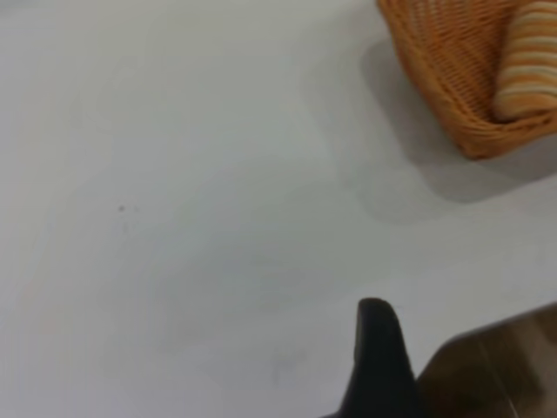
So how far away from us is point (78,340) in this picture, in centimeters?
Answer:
44
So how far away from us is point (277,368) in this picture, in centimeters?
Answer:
42
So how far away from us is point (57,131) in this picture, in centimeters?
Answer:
54
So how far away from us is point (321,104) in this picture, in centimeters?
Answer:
53
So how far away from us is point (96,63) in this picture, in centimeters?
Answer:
57
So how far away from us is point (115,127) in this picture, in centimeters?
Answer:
53
